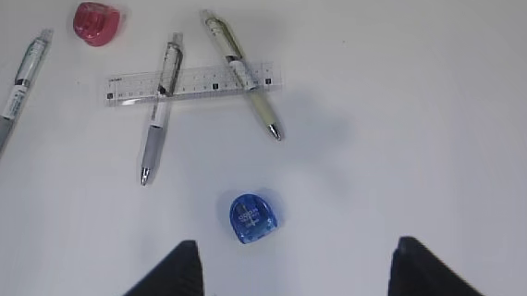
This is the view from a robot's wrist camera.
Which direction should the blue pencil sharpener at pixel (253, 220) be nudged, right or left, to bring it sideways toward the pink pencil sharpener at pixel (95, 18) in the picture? Left.
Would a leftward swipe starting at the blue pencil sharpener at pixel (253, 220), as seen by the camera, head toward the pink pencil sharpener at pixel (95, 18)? Yes.
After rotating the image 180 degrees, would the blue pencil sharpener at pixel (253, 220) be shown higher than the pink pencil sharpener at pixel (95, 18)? Yes.
